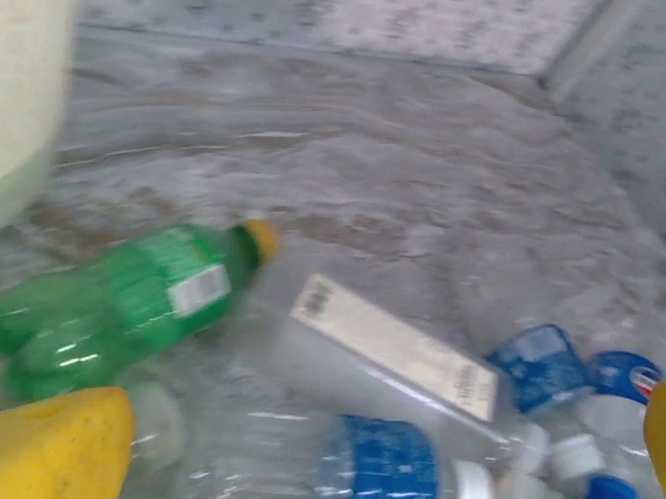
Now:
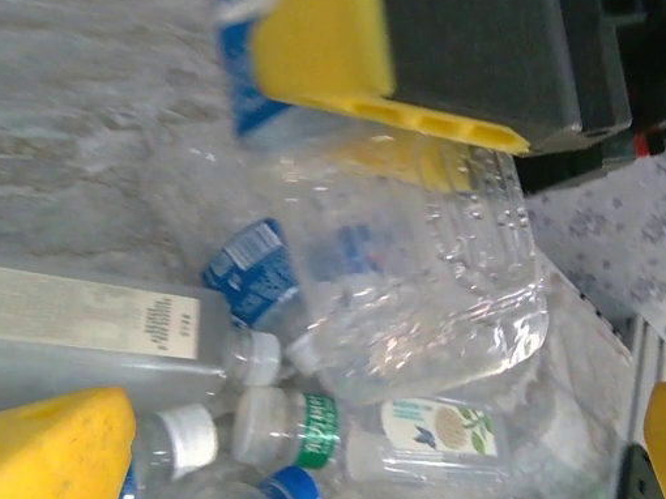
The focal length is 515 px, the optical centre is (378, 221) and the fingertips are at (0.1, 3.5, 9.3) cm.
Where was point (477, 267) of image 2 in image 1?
out of view
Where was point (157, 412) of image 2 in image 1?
[447, 457]
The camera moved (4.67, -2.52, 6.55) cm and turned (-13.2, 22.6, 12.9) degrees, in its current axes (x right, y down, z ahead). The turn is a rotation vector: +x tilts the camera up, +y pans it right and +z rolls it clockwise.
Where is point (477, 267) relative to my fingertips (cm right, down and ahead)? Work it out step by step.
Same point in image 1: out of view, so can't triangulate
Depth ≈ 12.6 cm
Right of the camera = (x - centre x) × depth / focal length = (477 - 378) × 12.6 / 515 = 2.4 cm
Down from the camera = (y - centre y) × depth / focal length = (267 - 221) × 12.6 / 515 = 1.1 cm
Offset = (right, down, depth) - fingertips = (2.4, 1.1, 12.6) - (0.1, 3.5, 9.3) = (2.3, -2.4, 3.3) cm
Would the fingertips close on that exact spot? no
